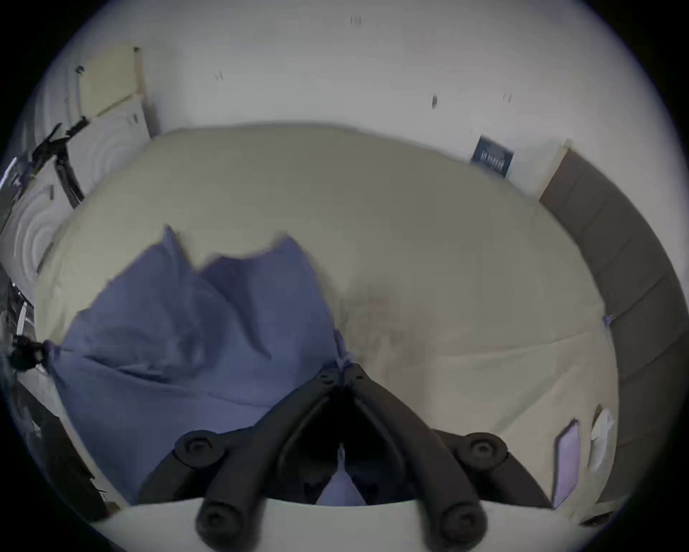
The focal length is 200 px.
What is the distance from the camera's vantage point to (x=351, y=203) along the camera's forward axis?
369 millimetres

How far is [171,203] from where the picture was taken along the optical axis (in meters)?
0.32

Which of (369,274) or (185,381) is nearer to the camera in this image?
(185,381)

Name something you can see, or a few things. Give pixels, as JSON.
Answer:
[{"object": "phone", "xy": [566, 463]}]

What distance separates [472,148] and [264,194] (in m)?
0.83

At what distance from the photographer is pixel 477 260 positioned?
12.50 inches

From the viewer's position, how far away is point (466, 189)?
1.814 feet

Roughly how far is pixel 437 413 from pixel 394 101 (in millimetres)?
939

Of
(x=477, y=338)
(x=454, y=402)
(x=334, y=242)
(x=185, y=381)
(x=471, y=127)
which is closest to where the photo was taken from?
(x=185, y=381)

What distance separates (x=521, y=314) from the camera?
25.3 centimetres

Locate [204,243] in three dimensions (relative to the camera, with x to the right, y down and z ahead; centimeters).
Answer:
(-21.2, -5.0, 26.2)

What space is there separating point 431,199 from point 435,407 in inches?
16.80

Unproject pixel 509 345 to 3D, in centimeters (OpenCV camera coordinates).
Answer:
(23.7, 9.9, 21.9)

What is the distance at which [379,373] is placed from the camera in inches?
7.56

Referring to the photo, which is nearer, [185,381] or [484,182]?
[185,381]

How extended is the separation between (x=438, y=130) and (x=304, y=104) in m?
0.57

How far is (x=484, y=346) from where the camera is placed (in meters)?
0.22

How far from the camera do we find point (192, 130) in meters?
0.79
